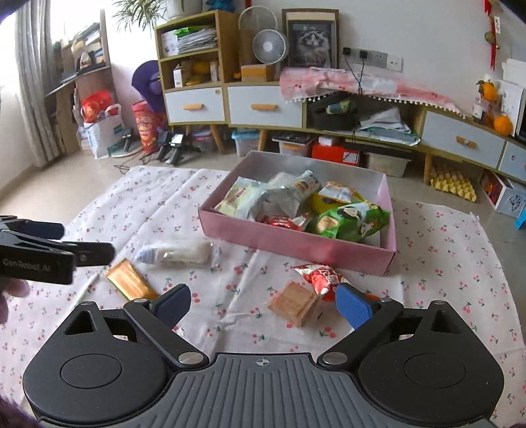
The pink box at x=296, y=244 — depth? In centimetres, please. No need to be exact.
Roughly 29 centimetres from the viewpoint.
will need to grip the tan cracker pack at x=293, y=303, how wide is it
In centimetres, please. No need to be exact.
My estimate is 4 centimetres.
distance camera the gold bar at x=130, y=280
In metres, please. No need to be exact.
The camera is 0.27 metres from the gold bar at x=130, y=280.
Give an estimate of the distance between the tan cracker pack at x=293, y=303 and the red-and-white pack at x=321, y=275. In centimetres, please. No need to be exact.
The distance is about 4 centimetres.
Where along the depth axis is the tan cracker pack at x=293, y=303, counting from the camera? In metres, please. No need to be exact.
It's roughly 0.24 metres from the lens.
